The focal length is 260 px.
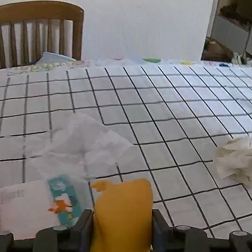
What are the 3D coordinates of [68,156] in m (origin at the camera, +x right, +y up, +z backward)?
(-0.070, -0.037, -0.312)

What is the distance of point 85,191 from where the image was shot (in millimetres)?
280

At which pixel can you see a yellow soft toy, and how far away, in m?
[124, 231], 0.121 m

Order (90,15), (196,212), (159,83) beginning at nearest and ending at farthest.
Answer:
(196,212)
(159,83)
(90,15)

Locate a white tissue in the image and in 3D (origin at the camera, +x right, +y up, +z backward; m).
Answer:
(89, 141), at (-0.047, -0.019, -0.332)

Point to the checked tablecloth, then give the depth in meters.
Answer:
[158,96], 0.452 meters

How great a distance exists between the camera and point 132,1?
3.670ft

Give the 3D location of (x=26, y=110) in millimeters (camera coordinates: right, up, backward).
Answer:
(-153, 26, -386)

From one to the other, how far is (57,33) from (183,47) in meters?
0.69

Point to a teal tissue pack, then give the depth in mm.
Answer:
(61, 197), 246 mm

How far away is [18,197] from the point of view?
23.9 cm

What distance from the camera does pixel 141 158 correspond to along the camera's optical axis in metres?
0.33

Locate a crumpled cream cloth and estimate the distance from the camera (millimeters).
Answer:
[245,160], 308 millimeters

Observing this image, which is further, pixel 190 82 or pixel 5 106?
pixel 190 82

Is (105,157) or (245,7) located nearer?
(105,157)

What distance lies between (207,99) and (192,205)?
0.24 meters

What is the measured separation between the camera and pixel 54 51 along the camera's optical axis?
1.05 metres

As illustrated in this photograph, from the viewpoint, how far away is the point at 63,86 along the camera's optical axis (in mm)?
448

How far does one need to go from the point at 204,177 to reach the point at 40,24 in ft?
3.09

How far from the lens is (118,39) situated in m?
1.22

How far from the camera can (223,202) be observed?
0.934 ft

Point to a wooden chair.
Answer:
[29, 29]
